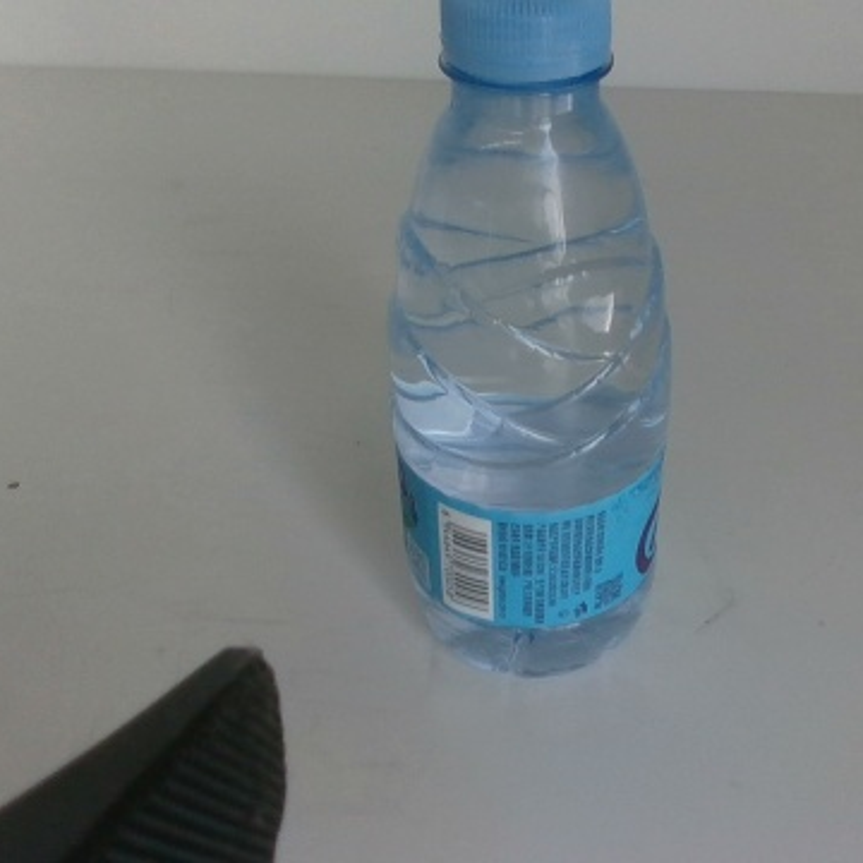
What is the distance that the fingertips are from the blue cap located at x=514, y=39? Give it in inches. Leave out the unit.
4.9
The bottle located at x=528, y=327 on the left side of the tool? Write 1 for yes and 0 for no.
1
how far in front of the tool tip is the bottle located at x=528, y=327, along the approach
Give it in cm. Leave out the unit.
11.2
